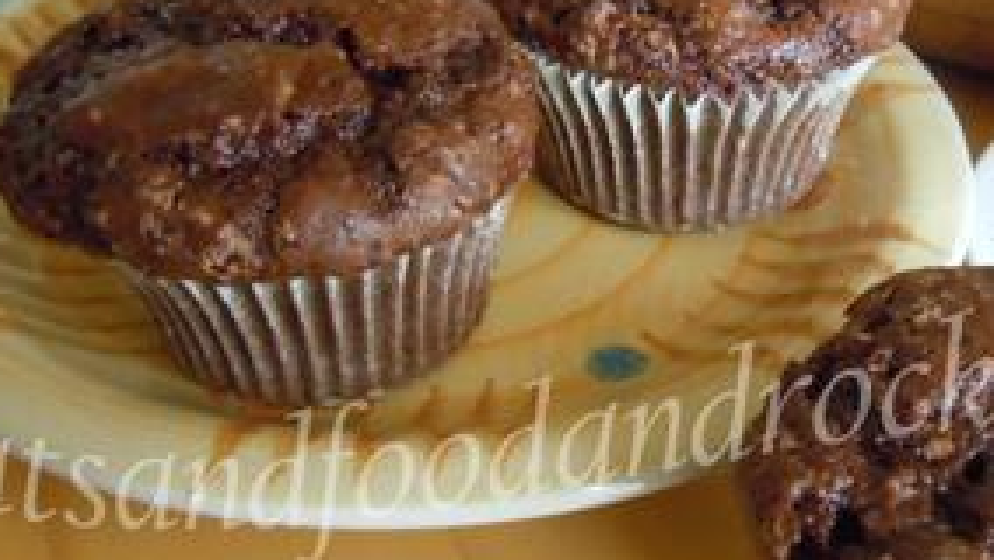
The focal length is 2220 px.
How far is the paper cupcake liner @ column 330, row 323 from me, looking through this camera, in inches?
Approximately 14.0 inches
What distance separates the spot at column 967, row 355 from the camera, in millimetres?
Approximately 311 millimetres
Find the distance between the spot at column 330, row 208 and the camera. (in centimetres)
Approximately 33.6 centimetres
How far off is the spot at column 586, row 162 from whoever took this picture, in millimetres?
Approximately 403 millimetres
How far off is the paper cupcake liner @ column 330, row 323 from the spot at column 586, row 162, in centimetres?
Approximately 6.8 centimetres
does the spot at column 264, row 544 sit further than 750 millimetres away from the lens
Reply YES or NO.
NO
